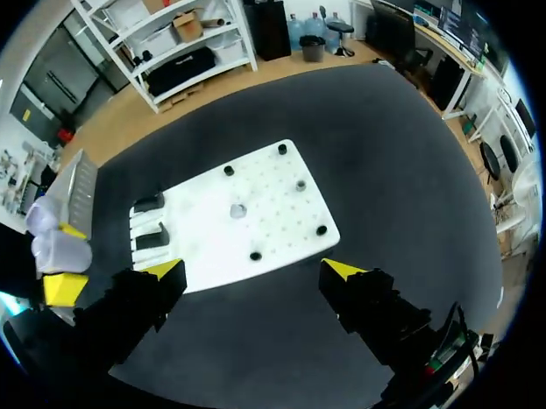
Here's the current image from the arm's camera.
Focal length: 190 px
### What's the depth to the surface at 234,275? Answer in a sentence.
The depth is 20.8 centimetres.

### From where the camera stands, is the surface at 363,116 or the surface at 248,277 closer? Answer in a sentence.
The closer one is the surface at 248,277.

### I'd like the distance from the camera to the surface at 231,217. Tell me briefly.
21.4 centimetres, roughly.

